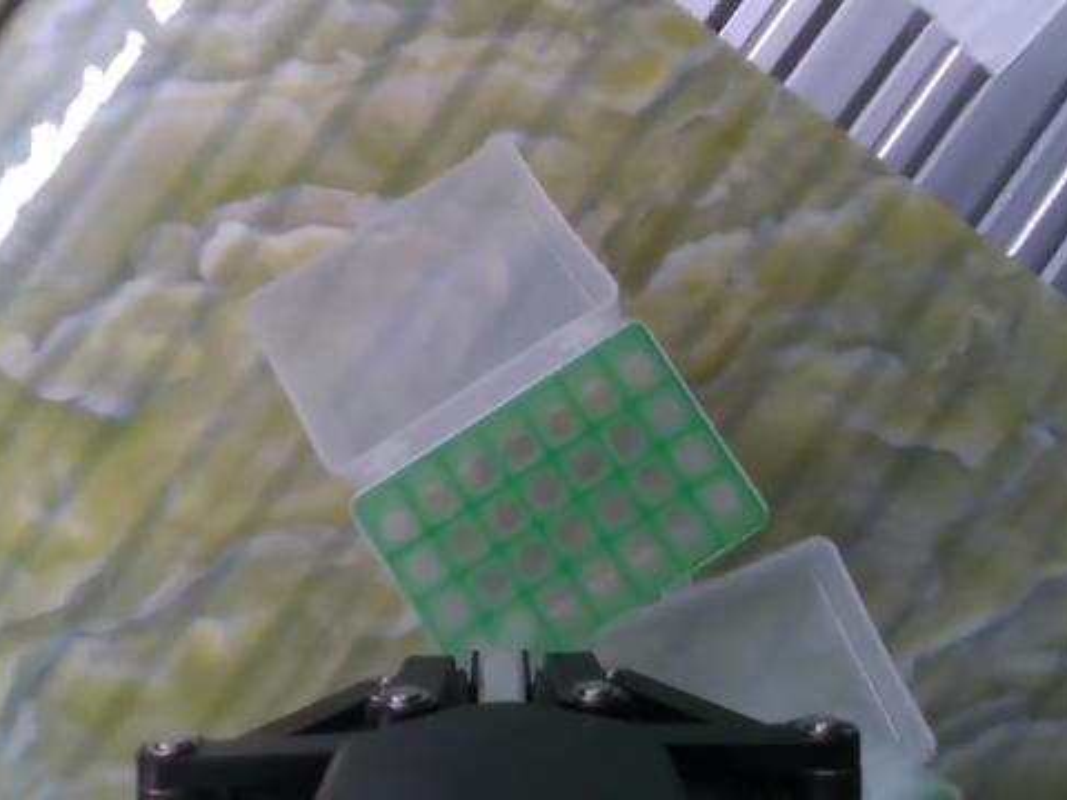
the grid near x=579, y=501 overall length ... 12 centimetres
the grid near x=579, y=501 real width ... 8 centimetres
